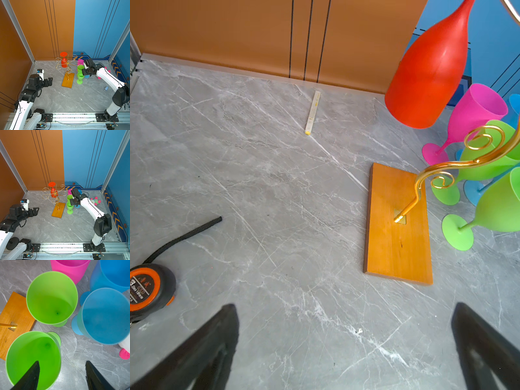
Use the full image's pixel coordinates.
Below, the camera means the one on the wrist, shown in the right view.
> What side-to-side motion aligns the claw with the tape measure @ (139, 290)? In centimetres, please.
left by 24.1 cm
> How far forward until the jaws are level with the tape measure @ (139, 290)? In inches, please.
about 4.9 in
